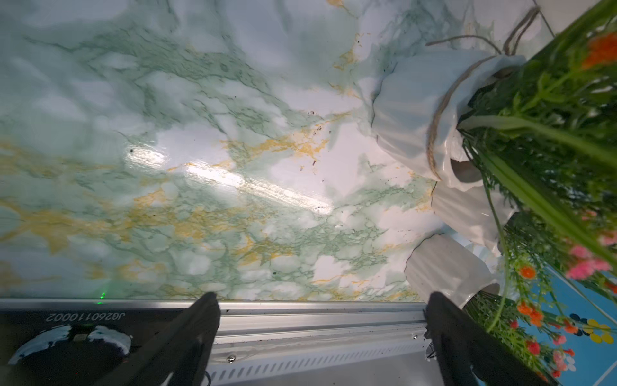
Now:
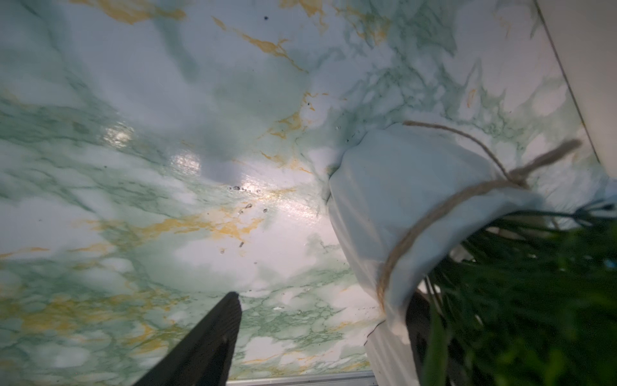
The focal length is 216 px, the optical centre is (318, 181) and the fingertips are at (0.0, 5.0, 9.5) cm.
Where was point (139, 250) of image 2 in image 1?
[249, 166]
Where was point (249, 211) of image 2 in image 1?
[319, 133]
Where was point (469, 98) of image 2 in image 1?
[467, 30]
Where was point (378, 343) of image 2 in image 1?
[417, 264]
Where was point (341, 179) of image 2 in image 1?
[382, 100]
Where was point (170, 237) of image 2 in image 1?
[268, 155]
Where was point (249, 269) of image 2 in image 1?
[318, 186]
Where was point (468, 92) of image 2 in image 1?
[465, 25]
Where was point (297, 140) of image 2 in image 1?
[351, 71]
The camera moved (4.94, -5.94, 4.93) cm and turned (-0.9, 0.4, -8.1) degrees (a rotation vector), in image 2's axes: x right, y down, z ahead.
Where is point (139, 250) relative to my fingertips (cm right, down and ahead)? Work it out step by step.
In image 1: (249, 166)
Lens distortion: small
Without the rotation = (249, 166) rotated by (0.9, -0.4, 8.1) degrees = (250, 153)
Shift in x = 250 − 139 = 111 px
Pixels from centre = 250 − 318 = -68 px
Depth = (focal length × move right − pixels from centre × move ahead) / shift = (216 × 4.94 − (-68) × 4.93) / 111 = (1067.04 − (-335.24)) / 111 = 1402.28 / 111 = 12.6 cm
Right of the camera ≈ -10.5 cm
Down from the camera ≈ 3.8 cm
From the fingertips = (right, down, depth) − fingertips = (-10.5, 3.8, 12.6) − (0.0, 5.0, 9.5) = (-10.5, -1.2, 3.1) cm
Is that point where the fingertips would close? no
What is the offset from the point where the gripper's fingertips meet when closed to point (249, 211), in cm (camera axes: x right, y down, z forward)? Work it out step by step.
In image 1: (319, 133)
Lens distortion: small
Without the rotation = (319, 133) rotated by (0.9, -0.4, 8.1) degrees = (325, 130)
Shift in y = 130 − 211 = -81 px
Pixels from centre = 130 − 181 = -51 px
Depth = (focal length × move down − pixels from centre × move ahead) / shift = (216 × (-5.94) − (-51) × 4.93) / (-81) = (-1283.04 − (-251.43)) / (-81) = -1031.61 / (-81) = 12.7 cm
Right of the camera = (x − centre x) × depth / focal length = (249 − 318) × 12.7 / 216 = -4.1 cm
Down from the camera = (y − centre y) × depth / focal length = (211 − 181) × 12.7 / 216 = 1.8 cm
From the fingertips = (right, down, depth) − fingertips = (-4.1, 1.8, 12.7) − (0.0, 5.0, 9.5) = (-4.1, -3.2, 3.2) cm
Is that point where the fingertips would close? no
